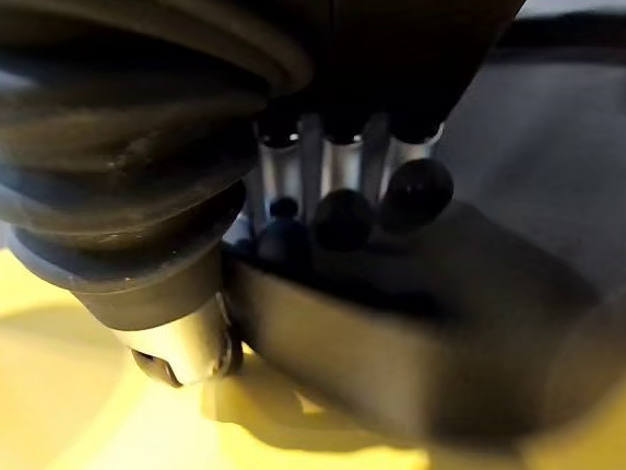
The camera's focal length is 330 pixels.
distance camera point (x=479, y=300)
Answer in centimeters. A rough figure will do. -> Maybe 8 centimeters.
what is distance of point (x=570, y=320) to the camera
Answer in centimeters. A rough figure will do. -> 9 centimeters from the camera.
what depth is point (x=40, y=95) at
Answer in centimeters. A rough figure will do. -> 4 centimeters or so.
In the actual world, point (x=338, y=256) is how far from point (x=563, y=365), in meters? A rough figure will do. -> approx 0.06 meters
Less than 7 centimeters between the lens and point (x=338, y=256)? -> No.
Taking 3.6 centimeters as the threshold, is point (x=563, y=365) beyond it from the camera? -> Yes.
